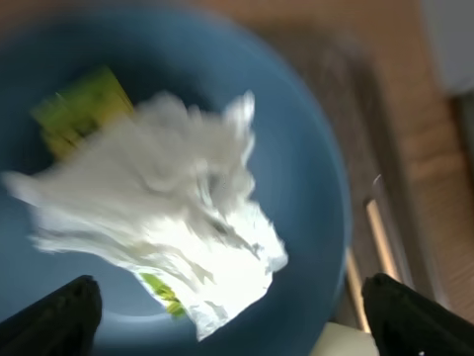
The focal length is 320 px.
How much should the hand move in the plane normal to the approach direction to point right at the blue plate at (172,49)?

You'd move 1.1 inches left and 2.3 inches up.

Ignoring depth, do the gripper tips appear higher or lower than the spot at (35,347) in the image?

The gripper tips are higher in the image.

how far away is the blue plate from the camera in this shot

Close to 6.4 inches.

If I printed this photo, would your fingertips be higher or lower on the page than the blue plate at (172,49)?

The fingertips are lower in the photo.

